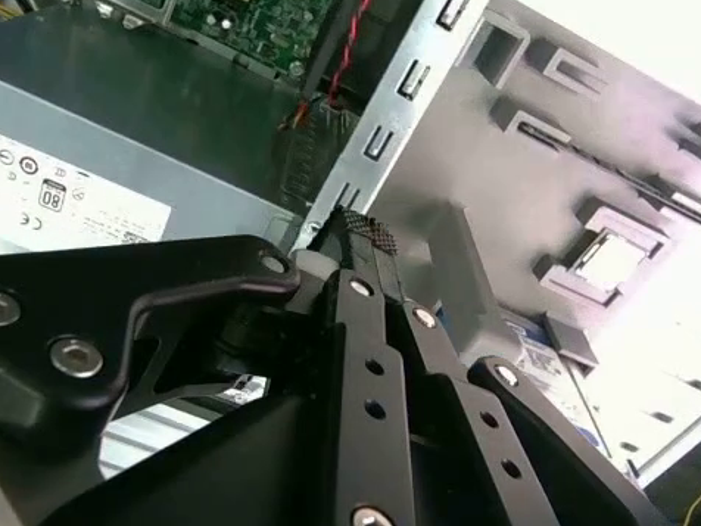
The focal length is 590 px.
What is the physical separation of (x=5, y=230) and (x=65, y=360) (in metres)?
0.178

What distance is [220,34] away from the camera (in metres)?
0.314

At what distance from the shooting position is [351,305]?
11.4cm

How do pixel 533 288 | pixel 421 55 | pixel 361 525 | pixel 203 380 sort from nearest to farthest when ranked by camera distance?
pixel 361 525
pixel 203 380
pixel 421 55
pixel 533 288

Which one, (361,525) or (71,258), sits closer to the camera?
(361,525)

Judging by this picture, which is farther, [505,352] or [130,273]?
[505,352]

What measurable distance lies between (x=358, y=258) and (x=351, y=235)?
1.3 centimetres

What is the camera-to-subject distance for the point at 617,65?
338 millimetres

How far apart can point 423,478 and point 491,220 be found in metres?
0.314

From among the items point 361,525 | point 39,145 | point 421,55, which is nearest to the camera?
point 361,525

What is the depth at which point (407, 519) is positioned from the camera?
69mm

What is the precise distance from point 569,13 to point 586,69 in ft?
0.124

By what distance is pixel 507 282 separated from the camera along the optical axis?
0.409 m

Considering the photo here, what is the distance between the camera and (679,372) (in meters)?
0.466

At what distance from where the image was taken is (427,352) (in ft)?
0.384

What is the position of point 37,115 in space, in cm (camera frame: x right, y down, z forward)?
(-10.8, -5.1, 19.5)

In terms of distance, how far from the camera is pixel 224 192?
0.211m

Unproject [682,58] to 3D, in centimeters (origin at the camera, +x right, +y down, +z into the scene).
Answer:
(18.9, -11.6, 34.4)

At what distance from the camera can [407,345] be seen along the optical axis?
0.121m

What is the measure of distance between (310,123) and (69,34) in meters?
0.112

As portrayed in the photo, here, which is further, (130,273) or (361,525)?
(130,273)

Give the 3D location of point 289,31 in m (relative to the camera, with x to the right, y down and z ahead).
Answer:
(-0.033, -0.124, 0.315)
